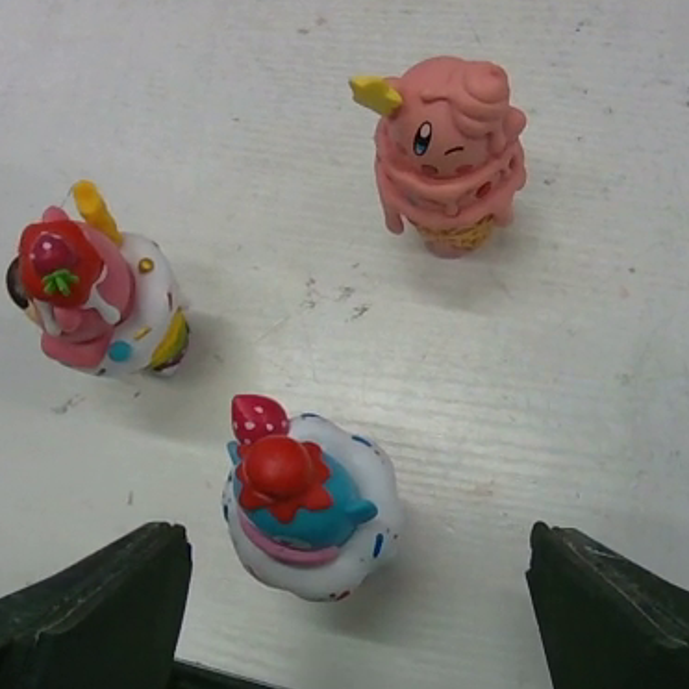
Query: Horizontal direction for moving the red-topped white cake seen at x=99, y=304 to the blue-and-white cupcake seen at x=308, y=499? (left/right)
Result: right
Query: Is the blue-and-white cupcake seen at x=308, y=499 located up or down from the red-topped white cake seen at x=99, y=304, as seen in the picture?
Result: down
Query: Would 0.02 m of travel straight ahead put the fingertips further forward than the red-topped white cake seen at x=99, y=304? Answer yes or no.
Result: No.
